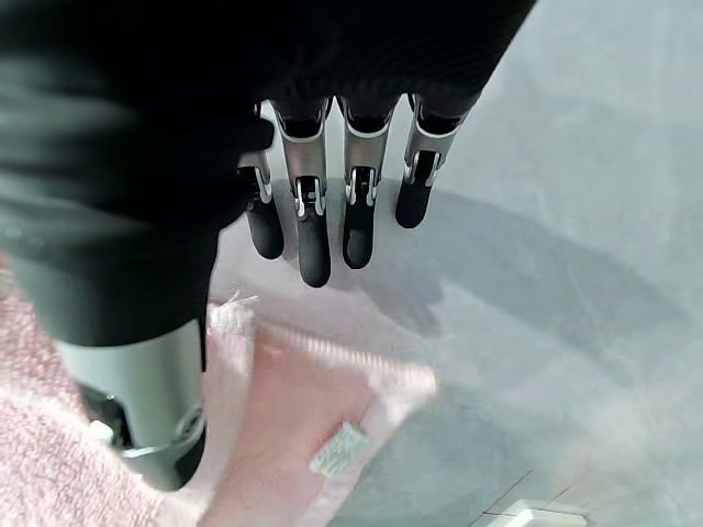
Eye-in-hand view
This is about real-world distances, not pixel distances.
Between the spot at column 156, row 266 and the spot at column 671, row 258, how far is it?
29.3 cm
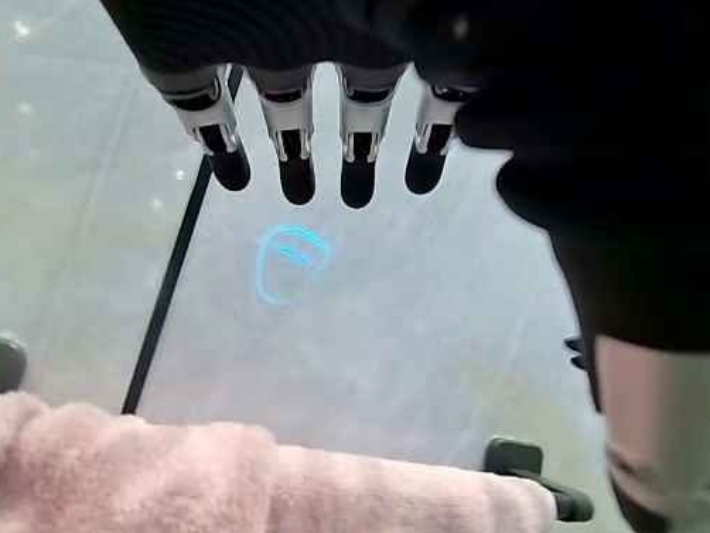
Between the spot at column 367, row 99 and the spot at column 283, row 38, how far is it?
5.9 cm
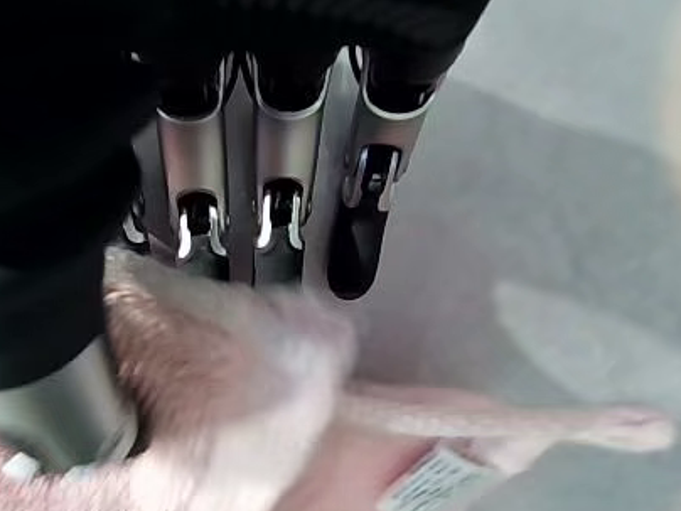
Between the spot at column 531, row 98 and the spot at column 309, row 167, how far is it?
8.2 cm
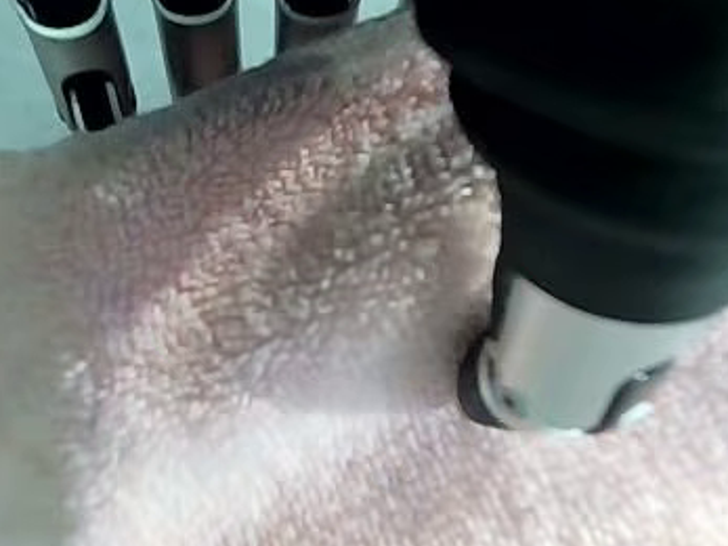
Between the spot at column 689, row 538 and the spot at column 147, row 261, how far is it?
12.1 cm
